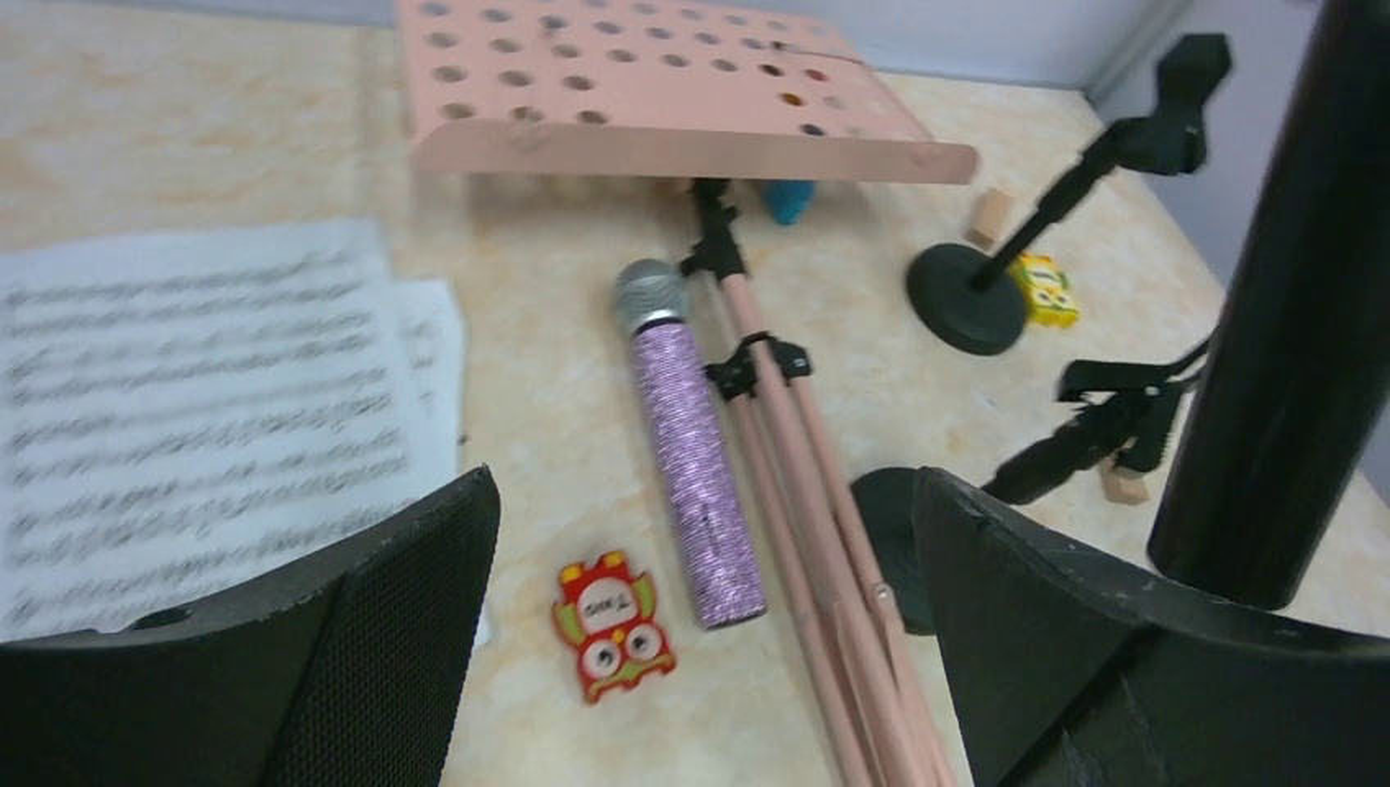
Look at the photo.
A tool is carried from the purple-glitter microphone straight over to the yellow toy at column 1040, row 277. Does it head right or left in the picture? Right
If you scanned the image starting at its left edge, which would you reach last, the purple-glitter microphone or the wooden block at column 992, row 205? The wooden block
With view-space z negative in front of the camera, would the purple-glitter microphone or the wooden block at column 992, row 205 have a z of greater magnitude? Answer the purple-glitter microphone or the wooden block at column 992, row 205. The wooden block
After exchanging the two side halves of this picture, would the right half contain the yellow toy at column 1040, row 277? No
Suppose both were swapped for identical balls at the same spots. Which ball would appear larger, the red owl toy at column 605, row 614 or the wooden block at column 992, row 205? The red owl toy
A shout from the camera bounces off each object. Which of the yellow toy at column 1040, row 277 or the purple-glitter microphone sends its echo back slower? The yellow toy
